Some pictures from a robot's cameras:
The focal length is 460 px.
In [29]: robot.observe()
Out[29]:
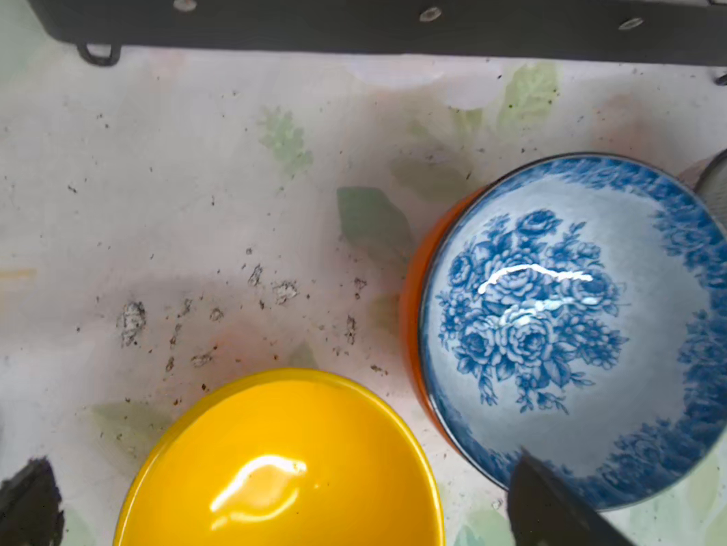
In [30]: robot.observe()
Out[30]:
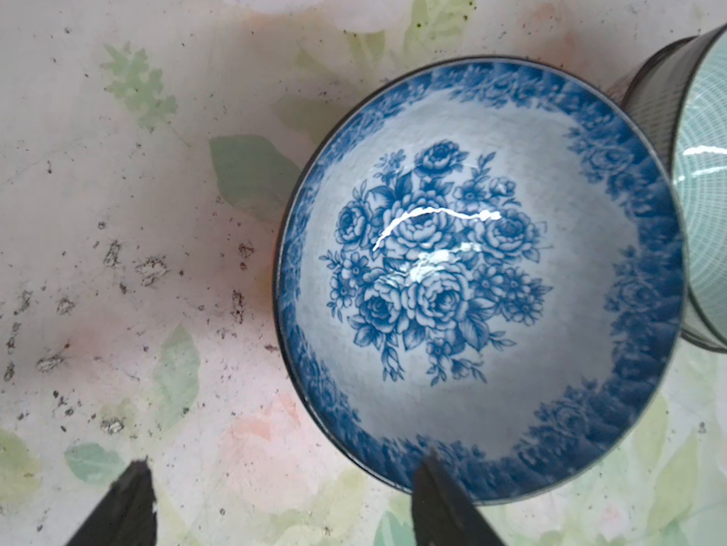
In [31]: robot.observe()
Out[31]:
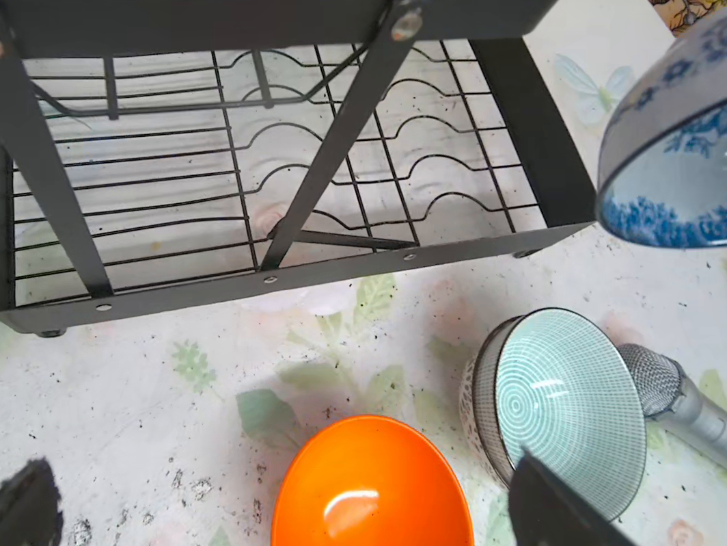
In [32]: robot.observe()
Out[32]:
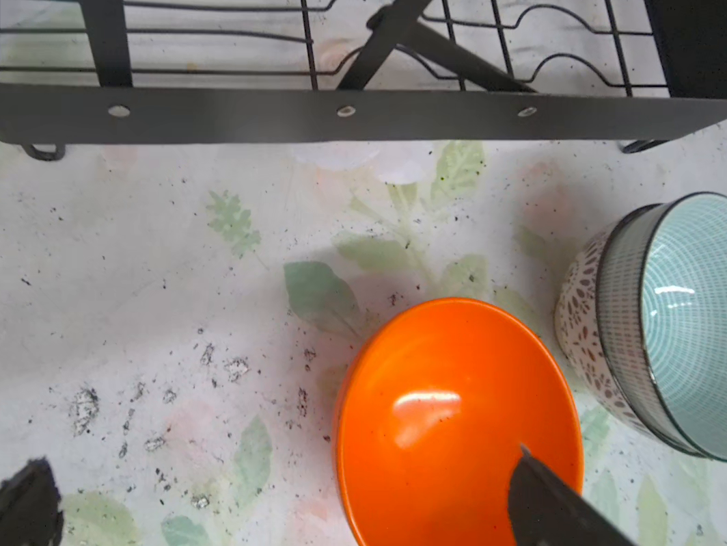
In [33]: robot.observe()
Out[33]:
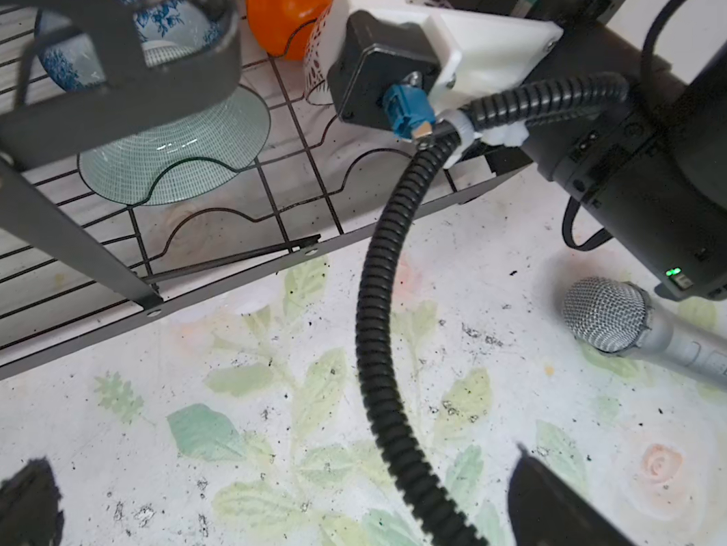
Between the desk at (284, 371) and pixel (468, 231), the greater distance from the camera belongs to pixel (468, 231).
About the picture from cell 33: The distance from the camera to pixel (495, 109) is 16 cm.
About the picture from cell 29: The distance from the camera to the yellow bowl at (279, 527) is 20 cm.
